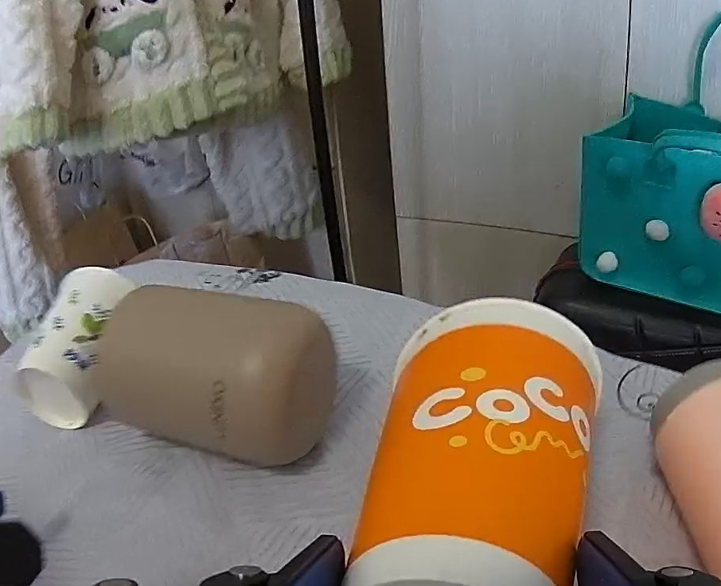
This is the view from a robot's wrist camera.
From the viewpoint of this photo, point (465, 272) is 38.1 in away.
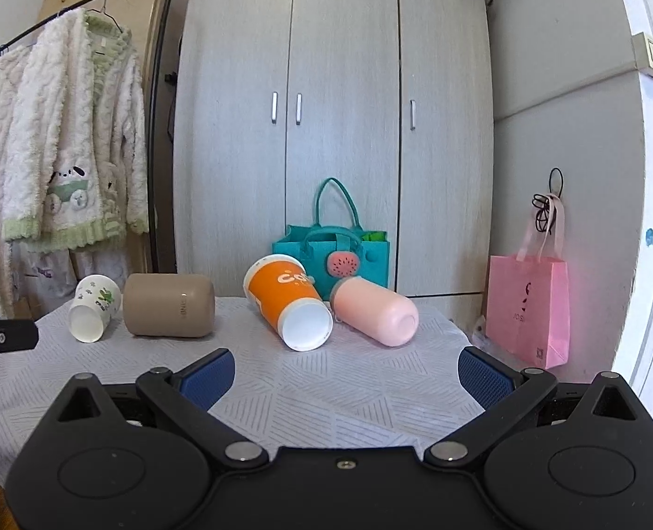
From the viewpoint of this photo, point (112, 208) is 31.2 in away.
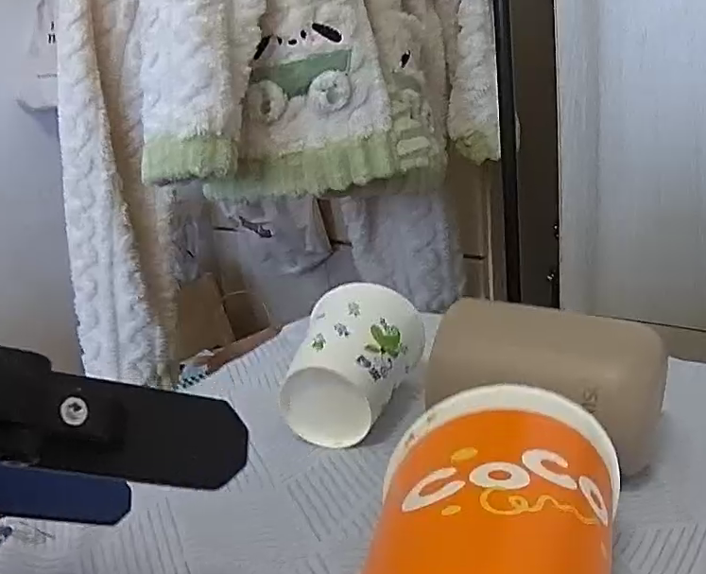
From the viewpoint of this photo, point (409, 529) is 5.2 in away.
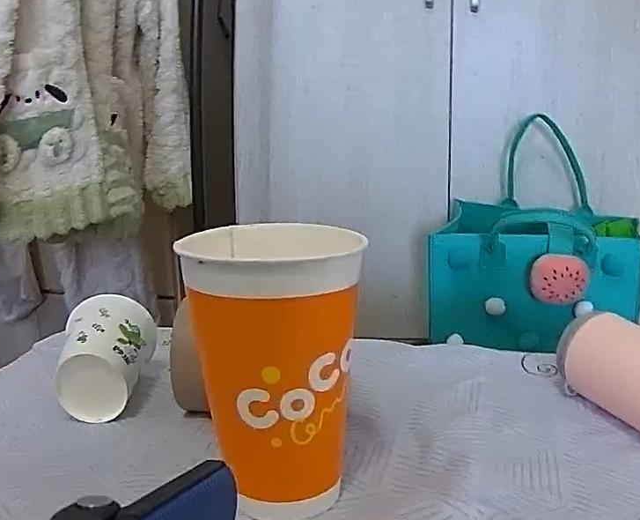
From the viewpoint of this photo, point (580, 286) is 31.7 in away.
